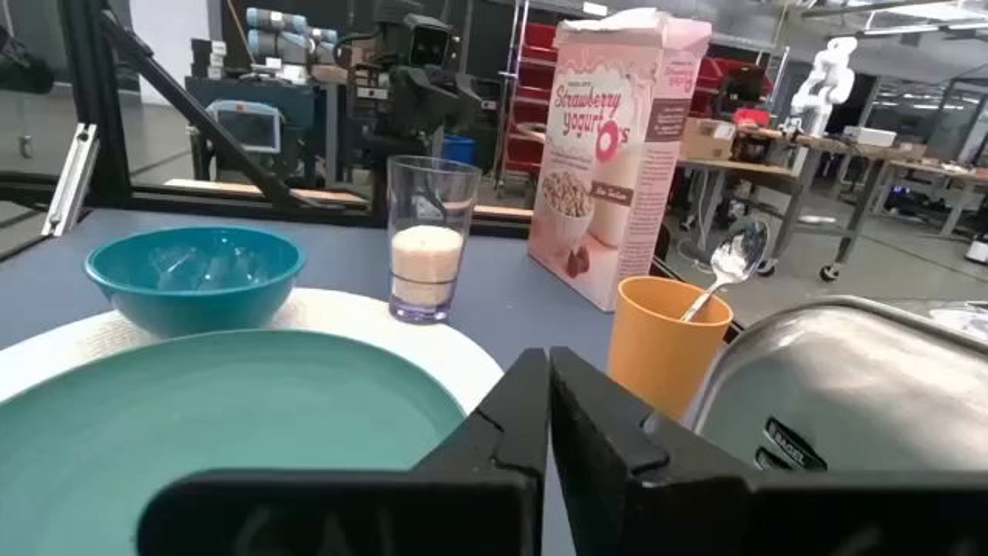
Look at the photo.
For the fingertips, which is closer: the bowl at x=193, y=280 or the cup at x=434, y=184? Answer: the cup
How far do I need to slide sideways to line up with the silver spoon? I need it in metres. Answer: 0.162 m to the right
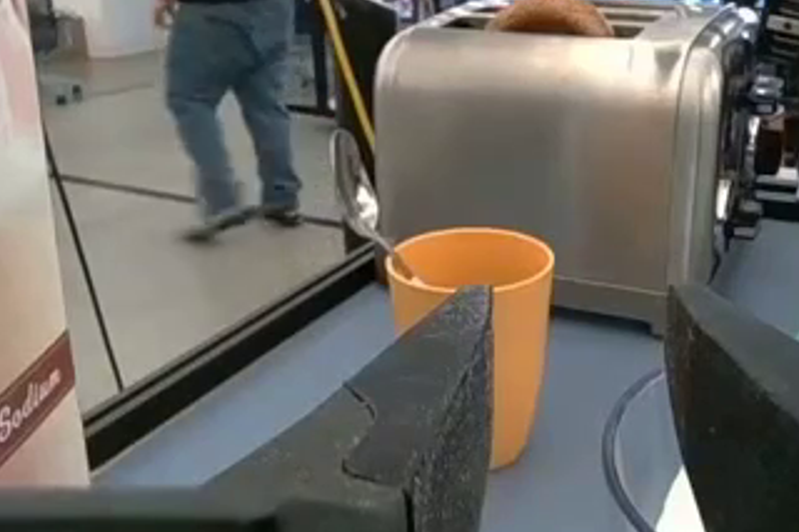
How far do I need to slide sideways to line up with the orange cup? I need it in metres. Answer: 0.042 m to the left
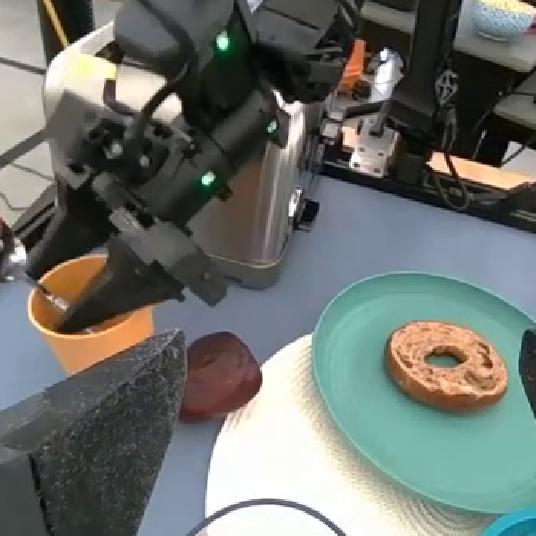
How far do I need to slide sideways to line up with the orange cup at x=83, y=349? I need it in metres. Answer: 0.162 m to the left
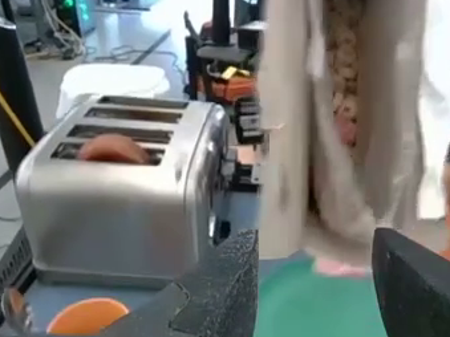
How far do I need to slide sideways to line up with the spoon? I need it in metres. Answer: 0.251 m to the left
